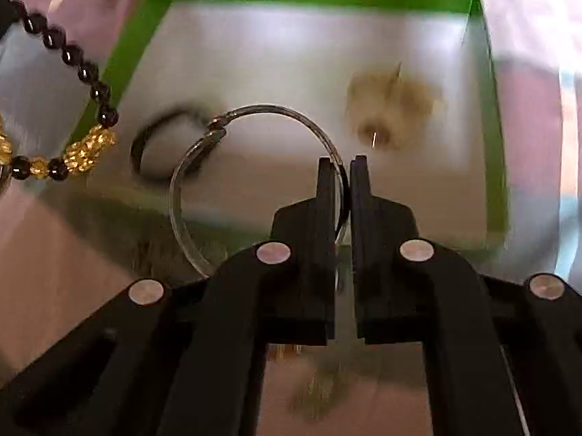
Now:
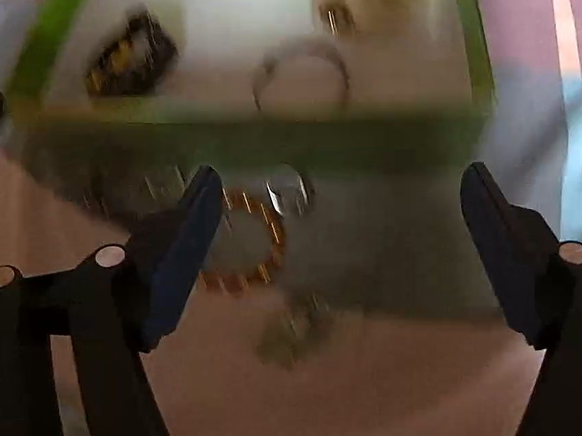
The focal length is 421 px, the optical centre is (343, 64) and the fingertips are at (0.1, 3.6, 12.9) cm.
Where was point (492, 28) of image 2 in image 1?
[509, 150]
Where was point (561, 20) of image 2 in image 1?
[567, 141]
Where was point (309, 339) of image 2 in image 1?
[332, 399]
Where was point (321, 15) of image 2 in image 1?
[355, 119]
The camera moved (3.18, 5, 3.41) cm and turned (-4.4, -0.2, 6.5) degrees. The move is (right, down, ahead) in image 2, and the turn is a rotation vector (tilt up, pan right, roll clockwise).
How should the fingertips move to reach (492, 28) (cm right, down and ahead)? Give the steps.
Same point in image 1: (509, 150)
Lens distortion: too large to triangulate
Depth ≈ 26.9 cm
Right of the camera ≈ 10.0 cm
Down from the camera ≈ -2.5 cm
Offset = (right, down, depth) - fingertips = (10.0, -2.5, 26.9) - (0.1, 3.6, 12.9) = (9.9, -6.1, 14.0) cm
If I closed now, would that point be between the fingertips? no
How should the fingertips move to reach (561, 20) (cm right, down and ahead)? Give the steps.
Same point in image 1: (567, 141)
Lens distortion: too large to triangulate
Depth ≈ 26.6 cm
Right of the camera ≈ 15.3 cm
Down from the camera ≈ -3.1 cm
Offset = (right, down, depth) - fingertips = (15.3, -3.1, 26.6) - (0.1, 3.6, 12.9) = (15.2, -6.7, 13.7) cm
If I closed now, would that point be between the fingertips? no
